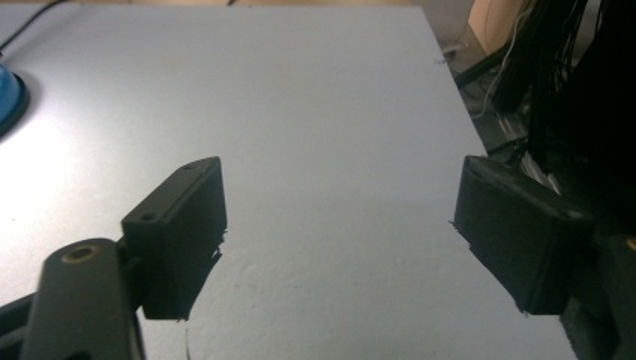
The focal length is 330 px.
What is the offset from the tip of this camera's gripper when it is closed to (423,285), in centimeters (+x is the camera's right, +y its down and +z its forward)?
(4.3, 4.3, 4.6)

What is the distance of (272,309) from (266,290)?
10 mm

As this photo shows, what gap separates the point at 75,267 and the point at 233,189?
13.8cm

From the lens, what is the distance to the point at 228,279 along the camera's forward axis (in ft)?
0.52

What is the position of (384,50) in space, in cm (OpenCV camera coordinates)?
(6.8, -13.1, 32.6)

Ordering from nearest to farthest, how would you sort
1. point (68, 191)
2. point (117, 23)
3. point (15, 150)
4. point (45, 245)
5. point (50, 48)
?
point (45, 245) < point (68, 191) < point (15, 150) < point (50, 48) < point (117, 23)

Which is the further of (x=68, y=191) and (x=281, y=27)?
(x=281, y=27)

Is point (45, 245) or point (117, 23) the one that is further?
point (117, 23)

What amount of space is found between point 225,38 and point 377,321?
12.28 inches

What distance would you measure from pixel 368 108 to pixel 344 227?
116 mm

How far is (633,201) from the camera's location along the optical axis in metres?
1.00

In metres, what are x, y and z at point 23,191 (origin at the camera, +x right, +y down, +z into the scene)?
(-0.177, 0.006, 0.195)

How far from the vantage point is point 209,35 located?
0.34 m

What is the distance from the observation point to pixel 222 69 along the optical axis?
295 millimetres

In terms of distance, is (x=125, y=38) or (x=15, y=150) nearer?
(x=15, y=150)

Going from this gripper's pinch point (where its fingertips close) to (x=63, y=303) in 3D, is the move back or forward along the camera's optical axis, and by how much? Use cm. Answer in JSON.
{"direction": "back", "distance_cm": 5.9}

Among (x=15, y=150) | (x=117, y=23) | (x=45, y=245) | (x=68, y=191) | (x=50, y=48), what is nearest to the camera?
(x=45, y=245)

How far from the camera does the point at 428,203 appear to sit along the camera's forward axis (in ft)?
0.64

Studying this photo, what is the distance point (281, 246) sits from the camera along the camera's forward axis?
0.564ft

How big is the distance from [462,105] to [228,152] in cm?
18.7

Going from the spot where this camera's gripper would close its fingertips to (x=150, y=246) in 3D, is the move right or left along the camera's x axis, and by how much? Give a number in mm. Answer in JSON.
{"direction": "left", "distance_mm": 45}

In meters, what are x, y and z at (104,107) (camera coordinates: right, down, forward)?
(-0.167, -0.058, 0.254)

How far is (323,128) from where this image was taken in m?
0.24

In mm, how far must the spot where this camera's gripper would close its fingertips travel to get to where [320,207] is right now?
78

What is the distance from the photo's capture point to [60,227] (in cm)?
17.8

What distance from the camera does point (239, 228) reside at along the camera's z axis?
0.588 feet

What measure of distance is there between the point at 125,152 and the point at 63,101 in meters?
0.10
